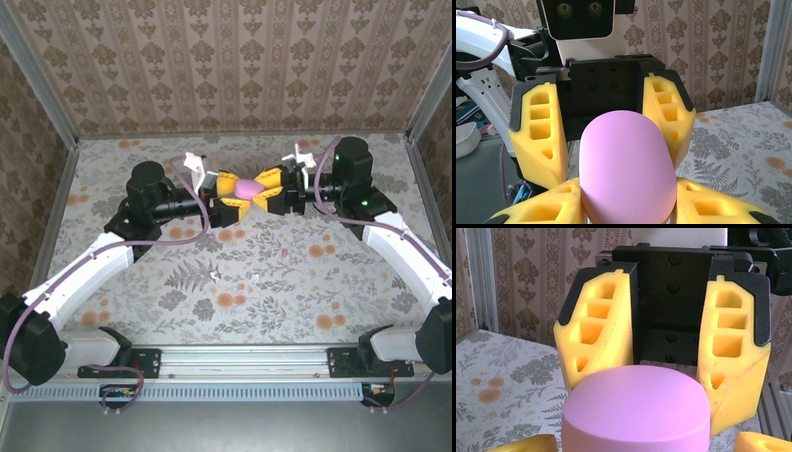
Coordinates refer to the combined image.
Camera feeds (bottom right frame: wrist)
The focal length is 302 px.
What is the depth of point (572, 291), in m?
0.14
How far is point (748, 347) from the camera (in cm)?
10.7
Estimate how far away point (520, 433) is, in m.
0.51
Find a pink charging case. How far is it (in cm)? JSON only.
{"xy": [636, 440], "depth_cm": 6.2}
